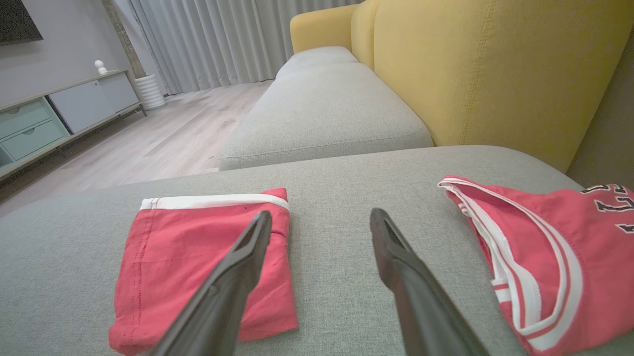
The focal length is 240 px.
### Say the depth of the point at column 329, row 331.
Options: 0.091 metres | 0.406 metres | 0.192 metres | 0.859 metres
0.192 metres

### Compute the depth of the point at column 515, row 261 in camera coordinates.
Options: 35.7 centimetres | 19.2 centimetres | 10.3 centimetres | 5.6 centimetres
19.2 centimetres

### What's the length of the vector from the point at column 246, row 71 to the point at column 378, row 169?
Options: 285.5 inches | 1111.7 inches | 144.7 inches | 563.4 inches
144.7 inches

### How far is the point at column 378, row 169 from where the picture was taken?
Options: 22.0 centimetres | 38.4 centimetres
38.4 centimetres

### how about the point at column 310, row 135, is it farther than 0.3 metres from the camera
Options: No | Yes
Yes

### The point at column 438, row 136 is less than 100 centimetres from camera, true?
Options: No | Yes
Yes

